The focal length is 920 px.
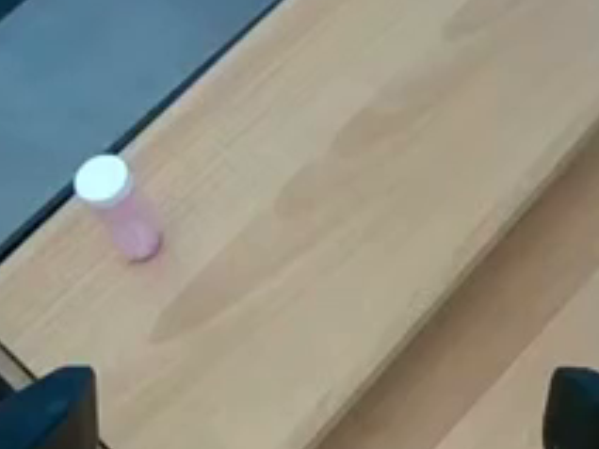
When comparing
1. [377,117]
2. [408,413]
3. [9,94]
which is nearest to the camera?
[408,413]

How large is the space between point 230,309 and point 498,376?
0.14 metres

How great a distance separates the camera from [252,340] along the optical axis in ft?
1.45

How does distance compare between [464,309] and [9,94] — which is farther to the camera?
[9,94]

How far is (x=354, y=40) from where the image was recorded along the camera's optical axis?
0.53m

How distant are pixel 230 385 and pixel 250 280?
2.23 inches

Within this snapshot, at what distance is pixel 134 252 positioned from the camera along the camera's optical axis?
0.47 metres

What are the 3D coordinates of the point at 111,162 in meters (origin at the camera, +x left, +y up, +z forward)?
(0.091, 0.029, 0.436)

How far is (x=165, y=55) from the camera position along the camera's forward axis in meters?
1.86

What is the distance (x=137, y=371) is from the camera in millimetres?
444

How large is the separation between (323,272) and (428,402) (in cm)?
8.3

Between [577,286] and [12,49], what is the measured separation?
1.71 meters

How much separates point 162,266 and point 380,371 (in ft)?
0.41

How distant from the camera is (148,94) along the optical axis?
1806 mm

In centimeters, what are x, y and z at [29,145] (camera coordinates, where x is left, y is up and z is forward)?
(53.8, 15.6, 178.7)

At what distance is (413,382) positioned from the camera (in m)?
0.47

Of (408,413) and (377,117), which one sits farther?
(377,117)

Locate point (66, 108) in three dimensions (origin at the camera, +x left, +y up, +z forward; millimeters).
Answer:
(474, 232, 1828)

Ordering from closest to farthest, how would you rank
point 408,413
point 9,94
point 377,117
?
1. point 408,413
2. point 377,117
3. point 9,94

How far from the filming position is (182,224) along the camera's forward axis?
1.594 feet

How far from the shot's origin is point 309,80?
0.52m

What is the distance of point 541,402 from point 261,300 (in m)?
0.14
